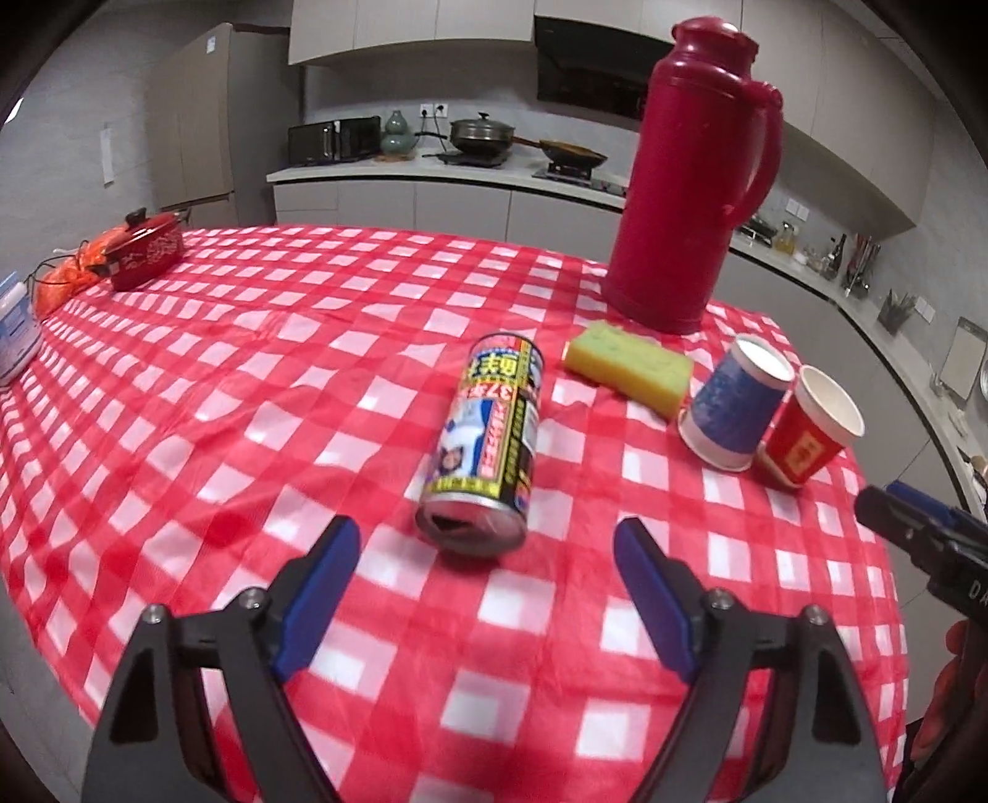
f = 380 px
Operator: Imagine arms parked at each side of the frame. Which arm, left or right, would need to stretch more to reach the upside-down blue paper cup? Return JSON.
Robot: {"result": "left"}
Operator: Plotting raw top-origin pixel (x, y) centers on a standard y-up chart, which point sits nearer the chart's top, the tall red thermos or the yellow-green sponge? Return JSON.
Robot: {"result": "the yellow-green sponge"}
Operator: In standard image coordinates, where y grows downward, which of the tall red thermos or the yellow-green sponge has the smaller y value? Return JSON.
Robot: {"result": "the tall red thermos"}
